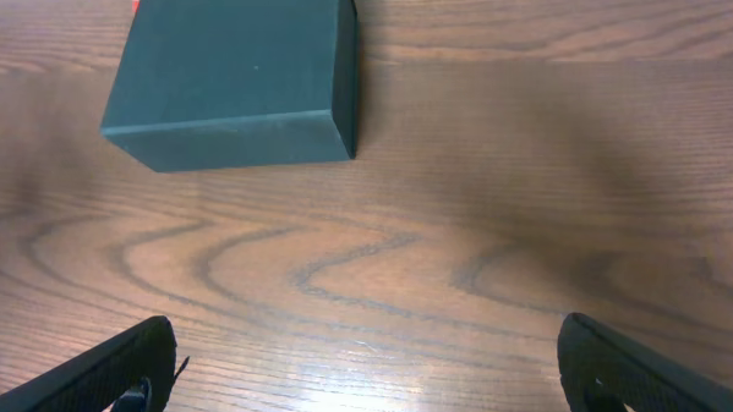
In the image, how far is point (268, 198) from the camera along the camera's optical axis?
0.376 metres

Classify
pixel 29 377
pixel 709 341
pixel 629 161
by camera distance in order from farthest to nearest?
pixel 29 377 → pixel 629 161 → pixel 709 341

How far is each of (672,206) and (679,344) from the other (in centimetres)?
10.5

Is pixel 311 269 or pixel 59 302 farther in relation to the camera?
pixel 59 302

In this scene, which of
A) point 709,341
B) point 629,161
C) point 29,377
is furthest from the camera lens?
point 29,377

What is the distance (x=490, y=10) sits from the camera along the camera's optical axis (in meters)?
0.405

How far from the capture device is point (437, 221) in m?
0.342

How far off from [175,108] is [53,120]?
0.257 meters

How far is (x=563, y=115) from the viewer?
35.5cm

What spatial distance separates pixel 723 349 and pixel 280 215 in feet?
1.154

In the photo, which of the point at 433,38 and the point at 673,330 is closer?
the point at 673,330

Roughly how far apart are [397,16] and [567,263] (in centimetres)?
29.9

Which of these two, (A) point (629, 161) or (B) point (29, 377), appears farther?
(B) point (29, 377)

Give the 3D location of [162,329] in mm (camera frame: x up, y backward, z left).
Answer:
(-29, -92, 48)

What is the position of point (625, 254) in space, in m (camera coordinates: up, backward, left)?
(-0.038, -0.309, -0.201)

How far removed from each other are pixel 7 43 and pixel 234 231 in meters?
0.454

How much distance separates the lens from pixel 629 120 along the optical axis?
1.126 ft

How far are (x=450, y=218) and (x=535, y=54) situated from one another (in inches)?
7.26

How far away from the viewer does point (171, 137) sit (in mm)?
324

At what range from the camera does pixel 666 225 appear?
1.019ft

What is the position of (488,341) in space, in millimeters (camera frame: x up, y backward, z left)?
(-104, -304, -93)

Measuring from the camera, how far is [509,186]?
34.2 cm

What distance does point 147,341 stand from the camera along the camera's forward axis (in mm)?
86
